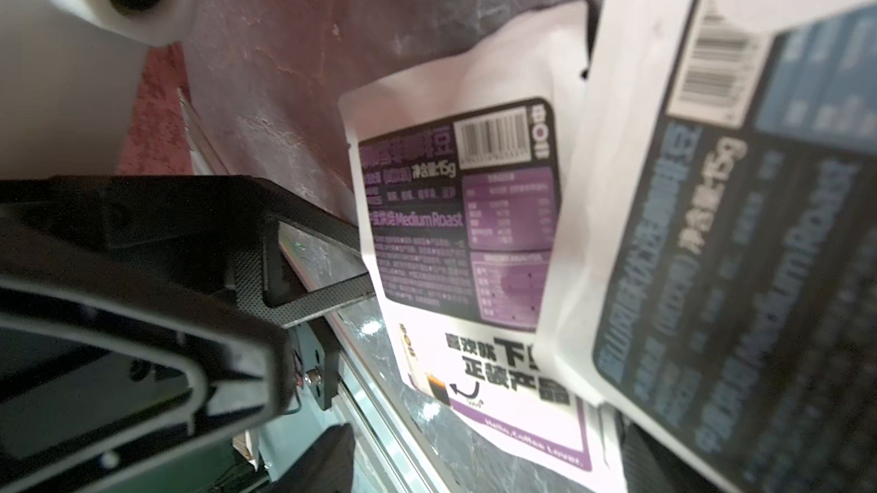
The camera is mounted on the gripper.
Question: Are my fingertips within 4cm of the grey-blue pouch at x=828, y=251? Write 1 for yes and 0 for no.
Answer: 0

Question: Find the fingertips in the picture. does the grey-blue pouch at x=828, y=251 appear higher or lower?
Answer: higher

